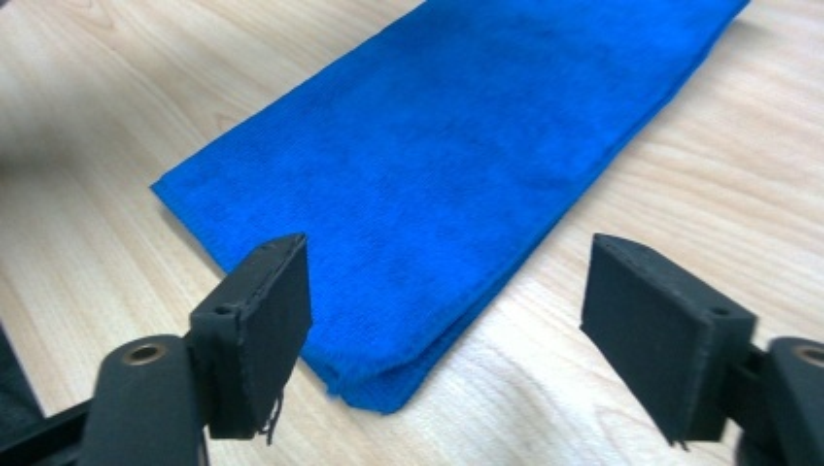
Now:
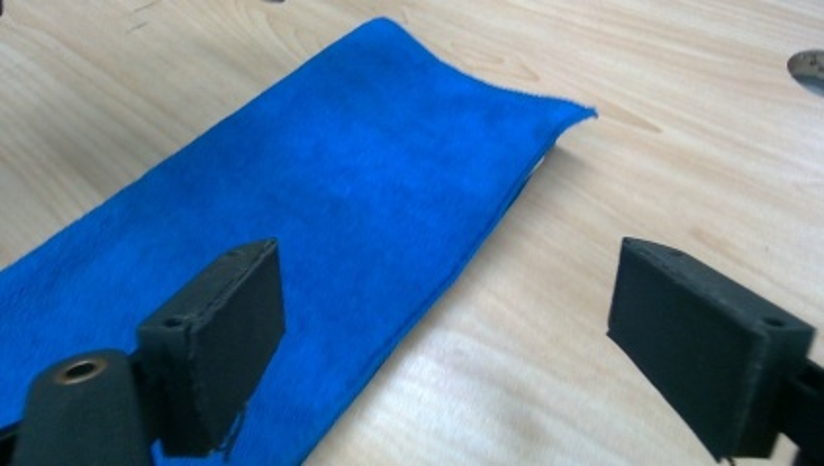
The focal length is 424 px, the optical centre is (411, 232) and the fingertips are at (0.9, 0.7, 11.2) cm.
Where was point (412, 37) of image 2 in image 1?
out of view
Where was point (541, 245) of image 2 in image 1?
[735, 90]
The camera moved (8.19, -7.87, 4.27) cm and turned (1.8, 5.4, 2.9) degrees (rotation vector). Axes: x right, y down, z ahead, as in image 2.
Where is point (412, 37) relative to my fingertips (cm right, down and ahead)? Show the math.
In image 1: out of view, so can't triangulate
Estimated depth ≈ 25.0 cm
Right of the camera = (x − centre x) × depth ÷ focal length = (412 − 411) × 25.0 ÷ 424 = 0.1 cm
Down from the camera = (y − centre y) × depth ÷ focal length = (37 − 232) × 25.0 ÷ 424 = -11.5 cm
From the fingertips = (right, down, depth) − fingertips = (0.1, -11.5, 25.0) − (0.9, 0.7, 11.2) = (-0.8, -12.2, 13.8) cm
If I closed now, would that point be between the fingertips? no
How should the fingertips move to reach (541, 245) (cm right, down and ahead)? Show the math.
In image 1: (735, 90)
Lens distortion: small
Without the rotation = (735, 90) rotated by (-1.8, -5.4, -2.9) degrees = (666, 99)
Disparity in y = 99 − 245 = -146 px
Pixels from centre = 99 − 232 = -133 px
Depth = (focal length × move down − pixels from centre × move ahead) ÷ disparity = (424 × (-7.87) − (-133) × 4.27) ÷ (-146) = (-3336.88 − (-567.91)) ÷ (-146) = -2768.97 ÷ (-146) = 19.0 cm
Right of the camera = (x − centre x) × depth ÷ focal length = (541 − 411) × 19.0 ÷ 424 = 5.8 cm
Down from the camera = (y − centre y) × depth ÷ focal length = (245 − 232) × 19.0 ÷ 424 = 0.6 cm
From the fingertips = (right, down, depth) − fingertips = (5.8, 0.6, 19.0) − (0.9, 0.7, 11.2) = (4.9, -0.1, 7.8) cm
If I closed now, would that point be between the fingertips? no
